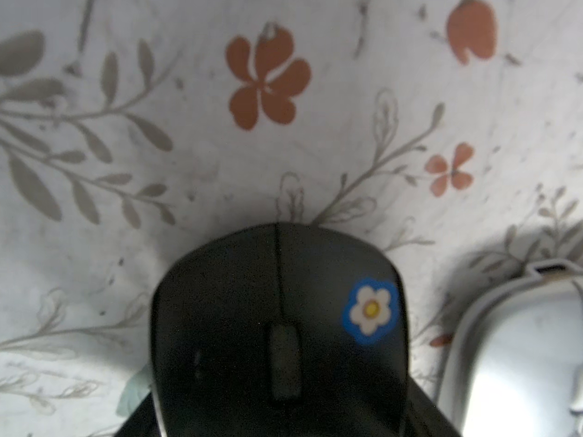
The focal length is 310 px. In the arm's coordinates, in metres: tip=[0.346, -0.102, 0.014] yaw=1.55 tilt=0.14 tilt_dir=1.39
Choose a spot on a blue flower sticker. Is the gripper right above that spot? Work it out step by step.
Blue flower sticker: at (372, 312)
Where the gripper would land: (278, 377)
Error right in the picture ≈ 0.017 m
Error up in the picture ≈ 0.041 m
Picture right, in the arm's axes = (cos(yaw), sin(yaw)) = (cos(1.55), sin(1.55)) = (0.021, 1.000)
Picture up, in the arm's axes = (-sin(yaw), cos(yaw)) = (-1.000, 0.021)
Move = error right × picture right + error up × picture up = 0.017 × (0.021, 1.000) + 0.041 × (-1.000, 0.021) = (-0.041, 0.018) m
New position = tip + move = (0.346, -0.102) + (-0.041, 0.018) = (0.305, -0.084) m
Distance to move = √((-0.041)² + 0.018²) = 0.045 m
Lined up (within 0.02 m)? 0.045 ≥ 0.02, so no
